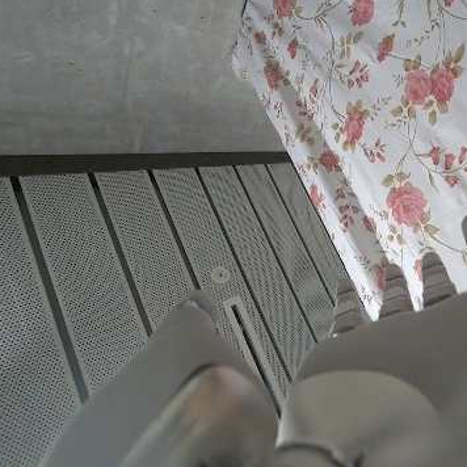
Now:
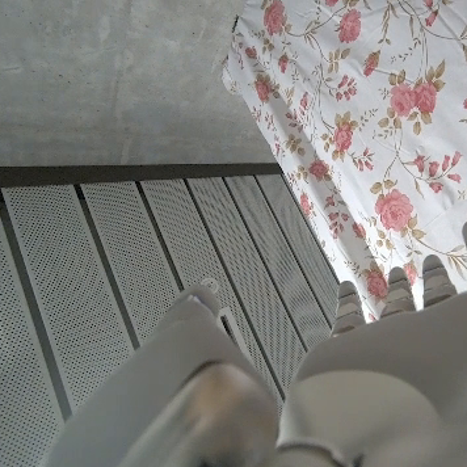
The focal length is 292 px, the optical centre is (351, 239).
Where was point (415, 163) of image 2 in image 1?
[429, 155]
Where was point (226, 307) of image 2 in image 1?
[238, 298]
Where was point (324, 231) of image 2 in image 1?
[334, 224]
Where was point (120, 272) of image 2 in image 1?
[133, 260]
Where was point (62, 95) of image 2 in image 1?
[73, 83]
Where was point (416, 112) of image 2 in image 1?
[432, 100]
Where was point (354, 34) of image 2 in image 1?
[367, 17]
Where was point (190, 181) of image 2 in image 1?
[202, 170]
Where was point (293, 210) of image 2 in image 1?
[304, 201]
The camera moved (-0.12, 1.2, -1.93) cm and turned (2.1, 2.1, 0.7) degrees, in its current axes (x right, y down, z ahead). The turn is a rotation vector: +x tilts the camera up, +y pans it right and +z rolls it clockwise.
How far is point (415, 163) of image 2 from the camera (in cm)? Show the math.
In image 1: (429, 155)
Lens distortion: small, but non-square pixels can throw off triangulation
Depth by eye ~ 57.8 cm
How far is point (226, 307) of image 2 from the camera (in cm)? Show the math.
In image 1: (238, 298)
Lens distortion: small, but non-square pixels can throw off triangulation
Depth by eye ~ 126.7 cm
